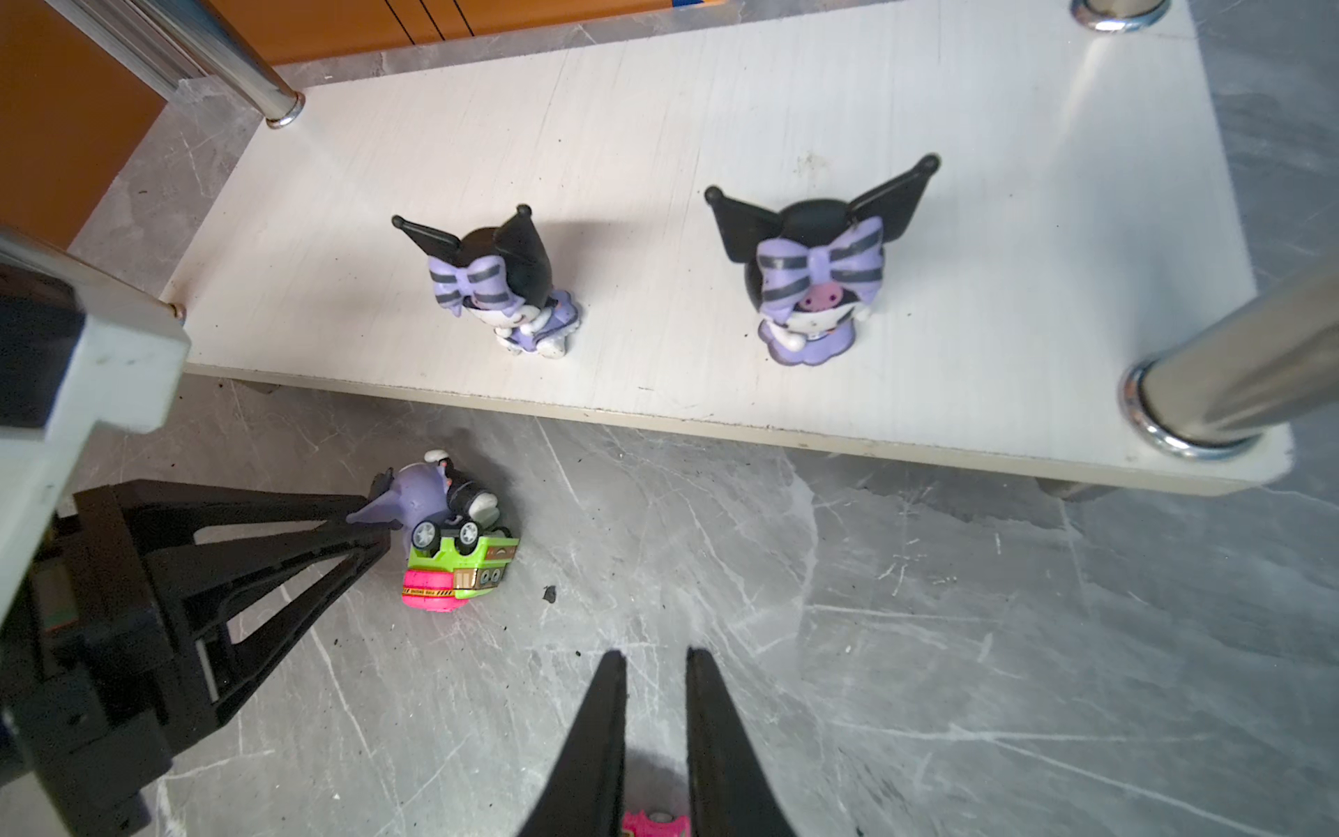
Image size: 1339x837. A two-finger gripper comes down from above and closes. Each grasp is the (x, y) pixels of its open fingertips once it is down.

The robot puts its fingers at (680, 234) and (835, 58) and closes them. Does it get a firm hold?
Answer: No

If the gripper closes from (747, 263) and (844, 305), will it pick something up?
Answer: No

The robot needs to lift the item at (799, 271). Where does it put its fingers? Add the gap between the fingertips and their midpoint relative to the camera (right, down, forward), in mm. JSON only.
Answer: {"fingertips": [[677, 330], [971, 211]], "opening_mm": 88, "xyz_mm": [48, -36, 138]}

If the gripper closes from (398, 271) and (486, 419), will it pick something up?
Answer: No

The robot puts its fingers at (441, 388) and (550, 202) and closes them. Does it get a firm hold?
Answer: Yes

